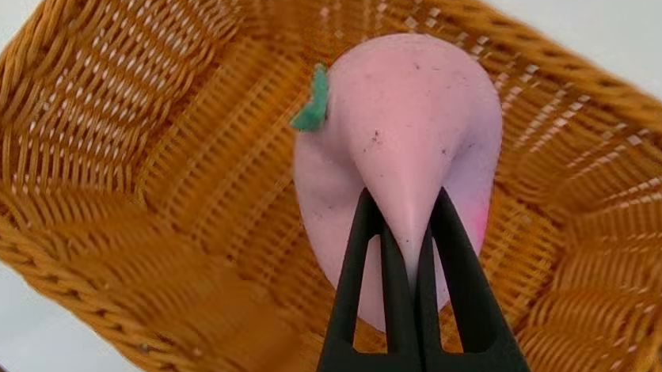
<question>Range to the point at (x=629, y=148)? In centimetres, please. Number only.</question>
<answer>21.3</answer>
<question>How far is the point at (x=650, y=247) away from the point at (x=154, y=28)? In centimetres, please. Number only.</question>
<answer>25.6</answer>
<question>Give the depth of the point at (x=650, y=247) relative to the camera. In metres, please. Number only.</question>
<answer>0.208</answer>
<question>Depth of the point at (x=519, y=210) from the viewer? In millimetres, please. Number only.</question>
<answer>273</answer>
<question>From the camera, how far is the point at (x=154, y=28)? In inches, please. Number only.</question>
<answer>10.6</answer>
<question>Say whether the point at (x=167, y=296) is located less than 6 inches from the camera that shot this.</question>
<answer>no</answer>
